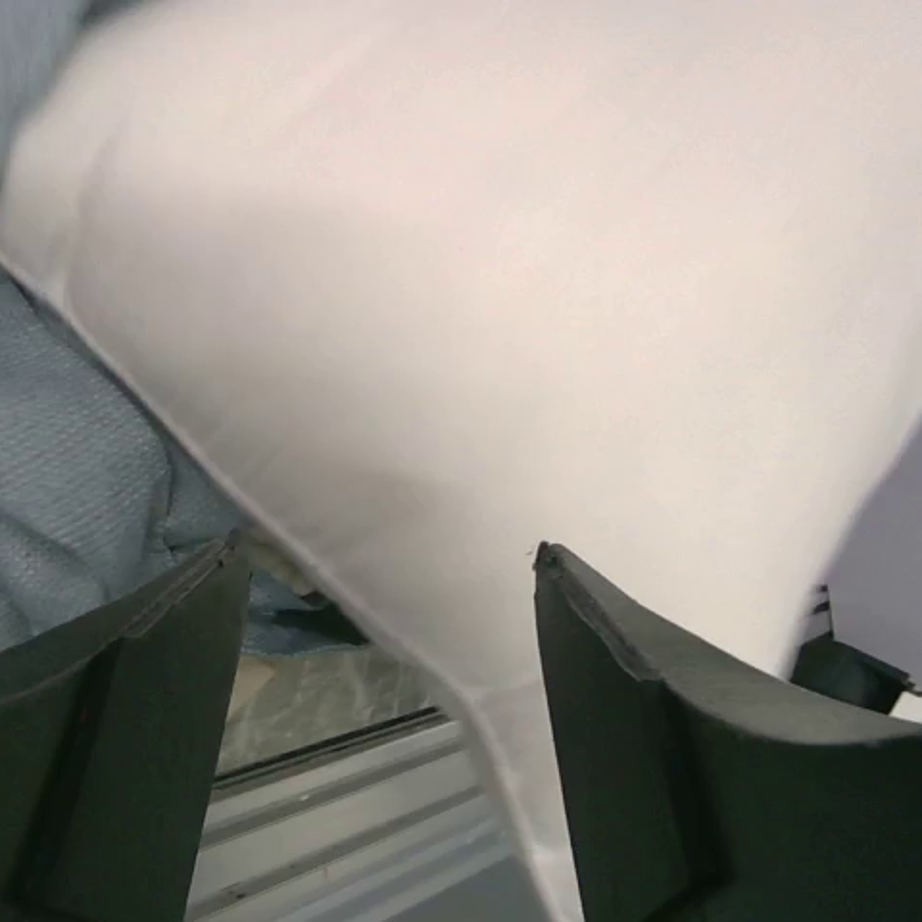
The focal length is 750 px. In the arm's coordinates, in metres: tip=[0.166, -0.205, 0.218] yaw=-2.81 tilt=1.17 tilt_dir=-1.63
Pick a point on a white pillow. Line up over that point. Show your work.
White pillow: pixel (435, 250)
Spot straight below the gripper: (68, 560)
Gap right in the image ≈ 0.040 m
Gap up in the image ≈ 0.087 m
Image right, in the arm's axes = (cos(yaw), sin(yaw)) = (cos(-2.81), sin(-2.81)) = (-0.946, -0.326)
Image up, in the arm's axes = (-sin(yaw), cos(yaw)) = (0.326, -0.946)
Move = gap right · image right + gap up · image up = 0.040 · (-0.946, -0.326) + 0.087 · (0.326, -0.946) = (-0.009, -0.095) m
Target = tip + move = (0.166, -0.205) + (-0.009, -0.095) = (0.157, -0.300) m
Distance to move = √((-0.009)² + (-0.095)²) = 0.095 m
Already lined up (within 0.02 m)? 0.095 ≥ 0.02, so no
